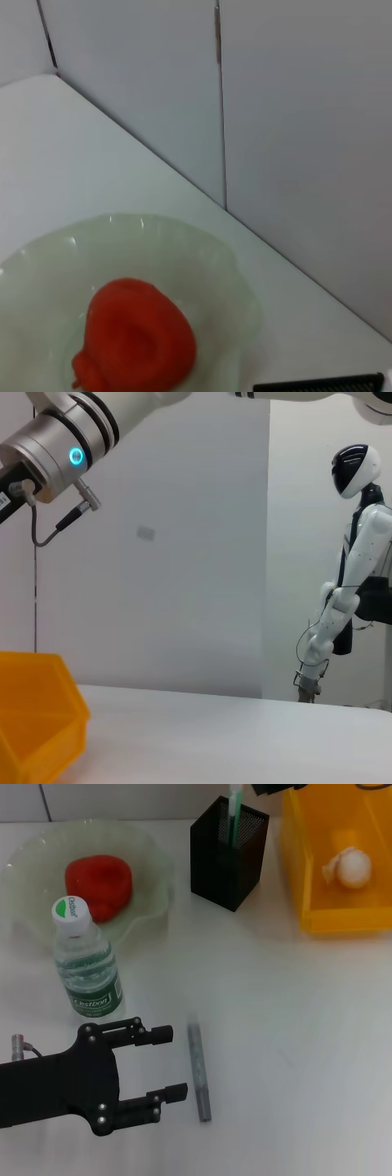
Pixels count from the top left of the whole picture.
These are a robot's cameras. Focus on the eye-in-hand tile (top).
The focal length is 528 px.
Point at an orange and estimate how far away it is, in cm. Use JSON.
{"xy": [133, 352], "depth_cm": 37.1}
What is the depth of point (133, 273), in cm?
46.0
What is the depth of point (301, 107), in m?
0.379
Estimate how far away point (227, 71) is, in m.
0.433
